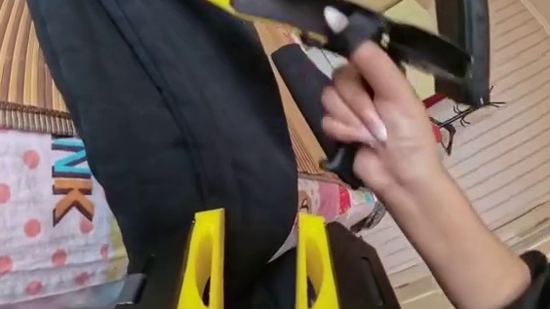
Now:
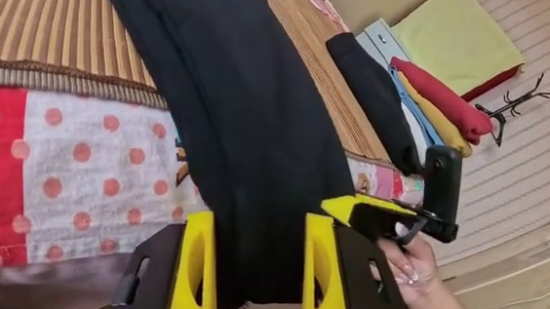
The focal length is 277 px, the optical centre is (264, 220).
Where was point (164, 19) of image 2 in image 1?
moved
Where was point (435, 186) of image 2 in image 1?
moved
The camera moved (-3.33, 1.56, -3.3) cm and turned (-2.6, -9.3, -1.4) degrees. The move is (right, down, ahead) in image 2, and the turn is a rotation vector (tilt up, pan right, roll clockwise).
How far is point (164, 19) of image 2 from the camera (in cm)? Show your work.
Match in image 1: it moved, so can't triangulate
Depth by eye ≈ 14.7 cm
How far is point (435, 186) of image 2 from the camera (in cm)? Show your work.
Match in image 1: it moved, so can't triangulate
Depth by eye ≈ 28.4 cm
